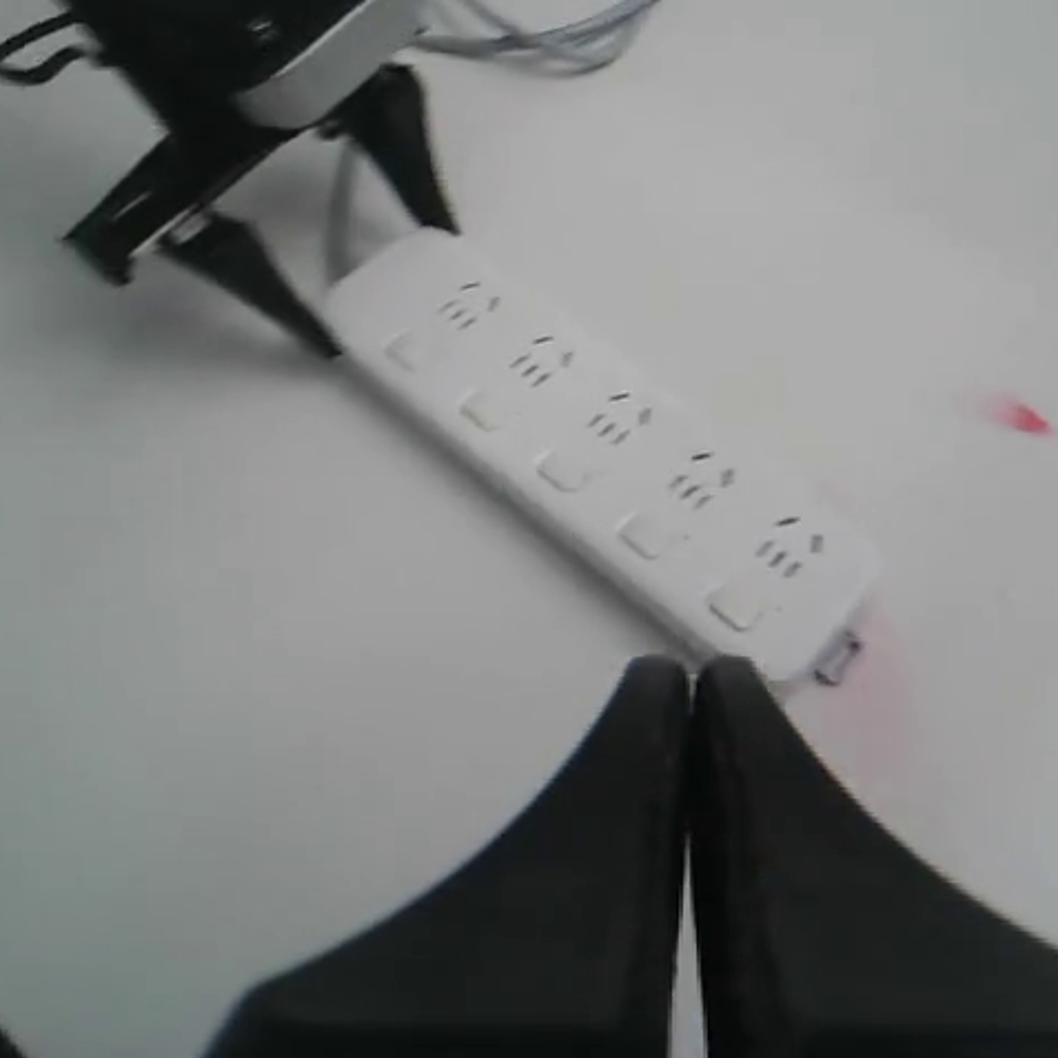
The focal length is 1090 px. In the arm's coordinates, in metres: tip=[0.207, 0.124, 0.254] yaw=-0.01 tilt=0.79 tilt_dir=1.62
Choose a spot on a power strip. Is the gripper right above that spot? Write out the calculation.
Power strip: pixel (706, 531)
Where the gripper would land: (708, 925)
Gap right in the image ≈ -0.001 m
Gap up in the image ≈ 0.132 m
Image right, in the arm's axes = (cos(yaw), sin(yaw)) = (cos(-0.01), sin(-0.01)) = (1.000, -0.010)
Image up, in the arm's axes = (-sin(yaw), cos(yaw)) = (0.010, 1.000)
Move = gap right · image right + gap up · image up = -0.001 · (1.000, -0.010) + 0.132 · (0.010, 1.000) = (0.000, 0.132) m
New position = tip + move = (0.207, 0.124) + (0.000, 0.132) = (0.207, 0.256) m
Length of the move = √(0.000² + 0.132²) = 0.132 m
Lined up (within 0.02 m)? 0.132 ≥ 0.02, so no
